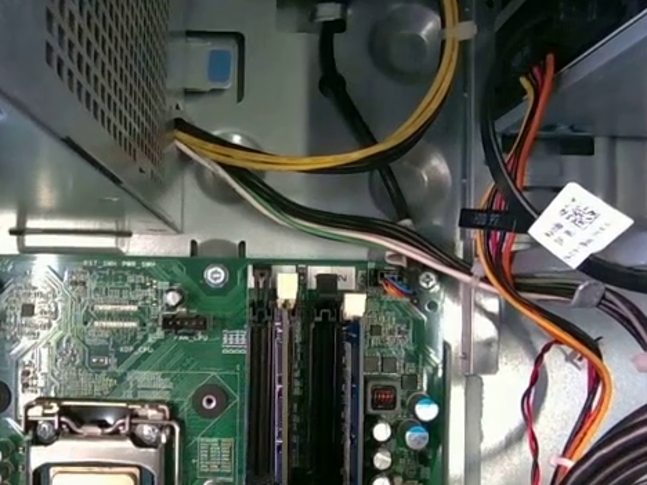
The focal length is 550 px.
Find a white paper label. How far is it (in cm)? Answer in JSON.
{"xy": [578, 224], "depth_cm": 10.8}
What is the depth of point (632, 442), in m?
0.130
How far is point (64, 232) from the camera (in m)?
0.193
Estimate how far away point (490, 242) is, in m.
0.166
